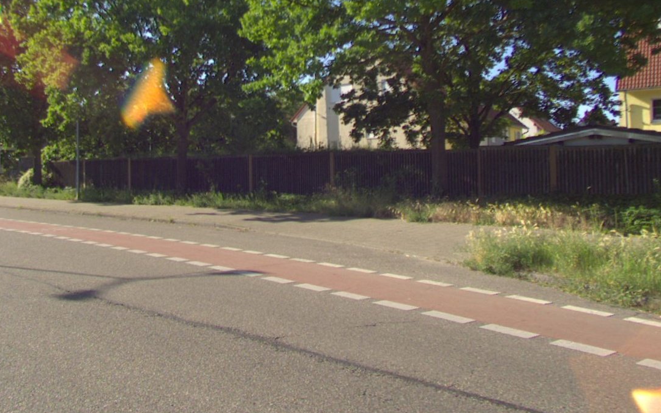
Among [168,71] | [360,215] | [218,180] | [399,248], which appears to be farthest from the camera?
[218,180]

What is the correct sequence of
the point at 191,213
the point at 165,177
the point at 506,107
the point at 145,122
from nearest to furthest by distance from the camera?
the point at 191,213 < the point at 506,107 < the point at 165,177 < the point at 145,122

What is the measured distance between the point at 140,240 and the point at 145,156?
23.1 metres

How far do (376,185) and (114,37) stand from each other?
36.5 feet

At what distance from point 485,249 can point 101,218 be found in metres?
14.1

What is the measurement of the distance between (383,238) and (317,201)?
24.9ft

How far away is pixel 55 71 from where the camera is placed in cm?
2522

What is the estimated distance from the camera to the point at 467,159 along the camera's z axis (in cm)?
2071

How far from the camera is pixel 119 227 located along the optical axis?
16.7 m

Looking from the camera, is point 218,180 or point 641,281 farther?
point 218,180

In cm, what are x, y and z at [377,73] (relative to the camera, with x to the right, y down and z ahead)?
(189, -537, 2558)

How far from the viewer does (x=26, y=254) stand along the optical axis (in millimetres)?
10406

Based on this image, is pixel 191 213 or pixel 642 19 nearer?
pixel 642 19

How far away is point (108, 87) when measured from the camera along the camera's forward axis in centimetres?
2256

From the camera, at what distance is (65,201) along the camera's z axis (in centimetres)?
2764

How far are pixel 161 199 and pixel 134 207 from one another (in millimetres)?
1788

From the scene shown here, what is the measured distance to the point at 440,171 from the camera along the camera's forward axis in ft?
61.5

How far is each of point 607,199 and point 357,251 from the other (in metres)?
8.03

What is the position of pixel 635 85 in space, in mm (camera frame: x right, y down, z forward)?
(14650, -5822, 32479)

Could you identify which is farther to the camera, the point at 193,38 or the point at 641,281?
the point at 193,38

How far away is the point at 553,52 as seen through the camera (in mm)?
21348

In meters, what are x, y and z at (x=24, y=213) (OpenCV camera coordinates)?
(-11.78, 0.35, 22.16)

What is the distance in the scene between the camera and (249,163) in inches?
1000
